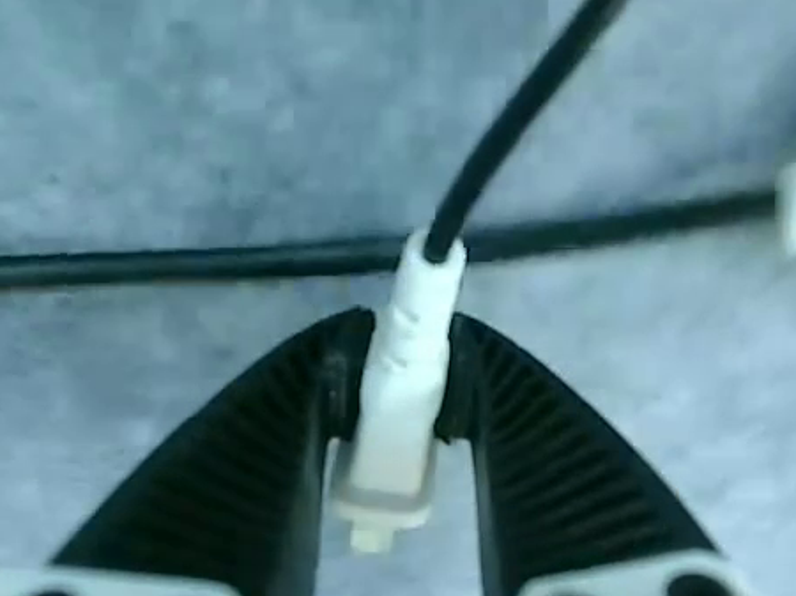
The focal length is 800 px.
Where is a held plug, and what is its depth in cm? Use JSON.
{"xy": [393, 389], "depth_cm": 11.1}
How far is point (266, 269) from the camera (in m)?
0.127
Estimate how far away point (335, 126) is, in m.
0.112
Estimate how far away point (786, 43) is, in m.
0.103
